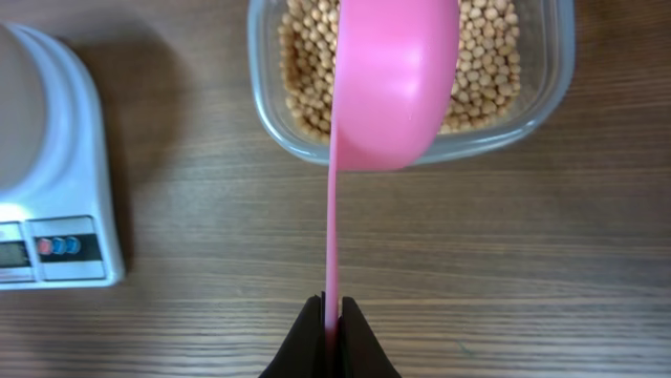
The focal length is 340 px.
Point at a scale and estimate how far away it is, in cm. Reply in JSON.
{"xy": [59, 242], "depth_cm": 28.1}
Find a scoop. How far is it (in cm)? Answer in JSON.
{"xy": [396, 54], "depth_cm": 9.9}
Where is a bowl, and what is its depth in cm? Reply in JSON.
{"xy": [546, 43], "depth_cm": 16.4}
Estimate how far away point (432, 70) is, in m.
0.100
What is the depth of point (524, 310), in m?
0.234
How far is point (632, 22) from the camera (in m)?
0.214
